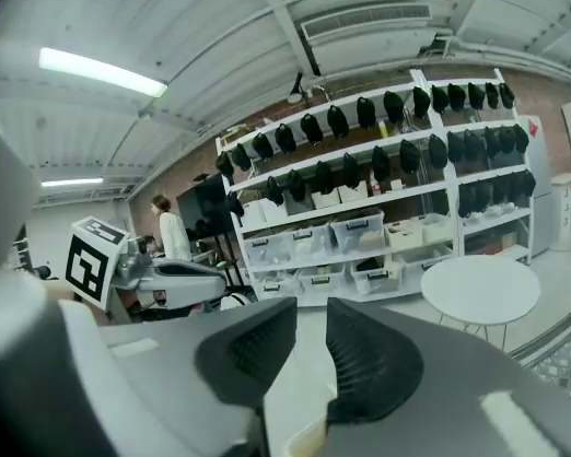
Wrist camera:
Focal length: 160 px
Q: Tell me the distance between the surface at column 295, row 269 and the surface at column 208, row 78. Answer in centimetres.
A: Estimated: 246.0 cm.
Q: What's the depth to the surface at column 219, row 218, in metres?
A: I'd say 2.039 m.
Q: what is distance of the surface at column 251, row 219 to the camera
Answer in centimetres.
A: Looks like 161.9 cm.
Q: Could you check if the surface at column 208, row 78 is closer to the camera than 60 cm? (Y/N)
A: N
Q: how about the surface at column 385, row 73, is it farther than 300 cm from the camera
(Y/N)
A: N
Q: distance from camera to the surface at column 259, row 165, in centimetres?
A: Roughly 210.5 cm.
